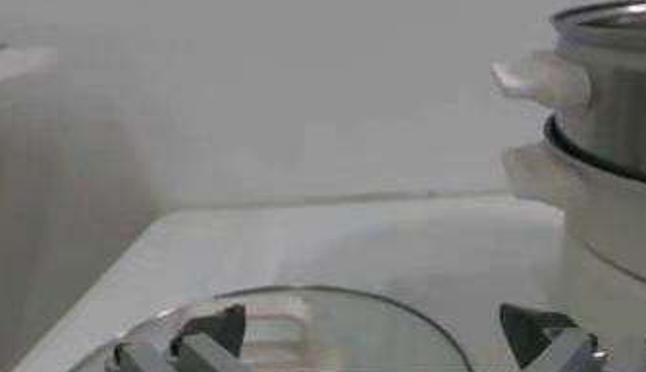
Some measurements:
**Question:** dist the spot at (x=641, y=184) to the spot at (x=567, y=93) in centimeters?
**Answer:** 6.1 centimeters

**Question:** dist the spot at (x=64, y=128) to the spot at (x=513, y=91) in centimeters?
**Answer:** 57.5 centimeters

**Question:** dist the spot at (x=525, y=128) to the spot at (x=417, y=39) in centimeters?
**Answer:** 15.6 centimeters

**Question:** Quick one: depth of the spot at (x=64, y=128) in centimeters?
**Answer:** 74.9 centimeters

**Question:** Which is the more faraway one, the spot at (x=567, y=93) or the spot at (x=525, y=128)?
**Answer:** the spot at (x=525, y=128)

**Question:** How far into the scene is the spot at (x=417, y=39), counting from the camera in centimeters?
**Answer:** 67.8 centimeters

